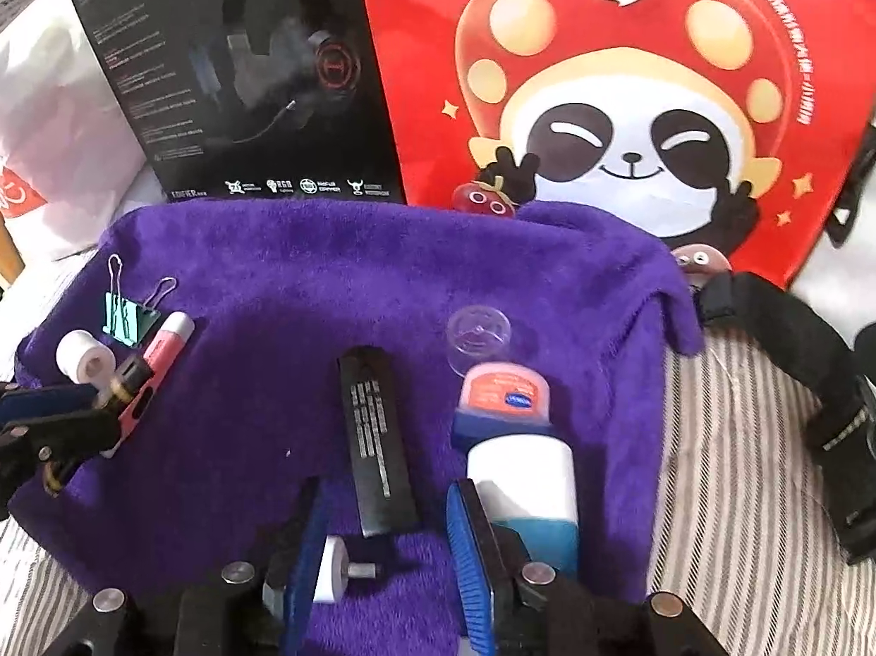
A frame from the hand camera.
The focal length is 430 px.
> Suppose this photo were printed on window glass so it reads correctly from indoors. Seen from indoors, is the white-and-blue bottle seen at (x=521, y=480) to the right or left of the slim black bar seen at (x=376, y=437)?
right
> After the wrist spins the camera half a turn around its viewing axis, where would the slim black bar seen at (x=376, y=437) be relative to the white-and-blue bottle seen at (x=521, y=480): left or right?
right
